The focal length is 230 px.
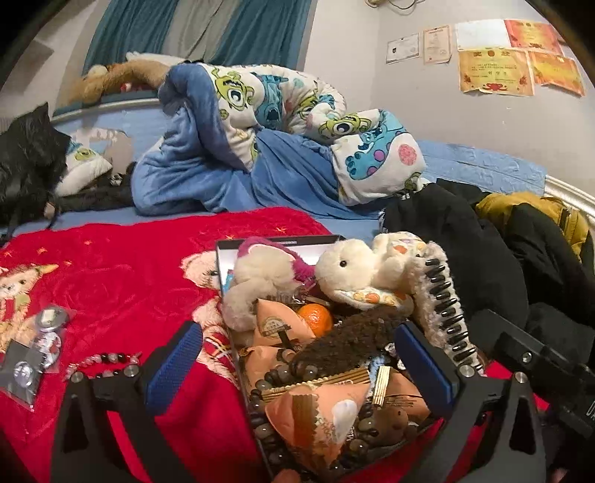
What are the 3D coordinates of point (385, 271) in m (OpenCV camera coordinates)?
(0.067, 0.013, 0.168)

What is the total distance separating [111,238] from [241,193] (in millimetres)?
393

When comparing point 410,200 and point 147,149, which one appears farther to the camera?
point 147,149

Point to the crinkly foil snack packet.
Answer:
[320, 405]

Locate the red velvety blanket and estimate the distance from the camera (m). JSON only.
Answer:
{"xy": [123, 275], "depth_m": 0.265}

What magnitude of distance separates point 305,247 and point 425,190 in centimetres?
29.4

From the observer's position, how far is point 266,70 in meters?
0.68

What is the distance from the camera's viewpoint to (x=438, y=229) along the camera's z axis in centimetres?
31.9

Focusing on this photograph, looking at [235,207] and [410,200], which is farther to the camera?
[235,207]

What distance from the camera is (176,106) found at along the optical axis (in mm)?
579

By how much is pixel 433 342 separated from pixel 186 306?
24.6cm

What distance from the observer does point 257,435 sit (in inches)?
3.57

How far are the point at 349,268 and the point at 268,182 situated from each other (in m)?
0.58

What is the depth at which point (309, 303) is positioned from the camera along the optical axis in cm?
20.6

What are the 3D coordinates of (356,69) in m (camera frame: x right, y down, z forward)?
(0.354, -1.134, 1.012)

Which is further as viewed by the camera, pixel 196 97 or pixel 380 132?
pixel 380 132

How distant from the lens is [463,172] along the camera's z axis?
692 millimetres

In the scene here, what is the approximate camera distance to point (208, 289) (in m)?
0.28

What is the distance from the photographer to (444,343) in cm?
11.9
